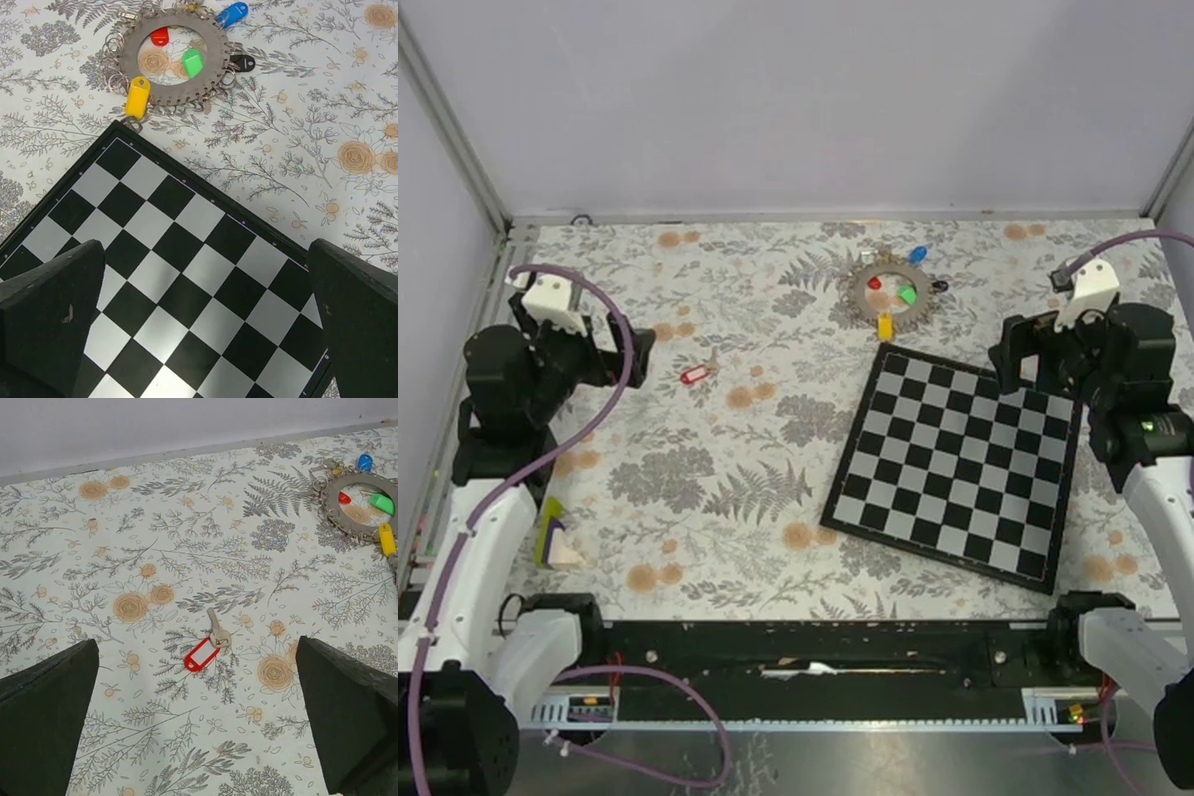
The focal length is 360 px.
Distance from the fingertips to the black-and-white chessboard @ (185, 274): 191 mm.
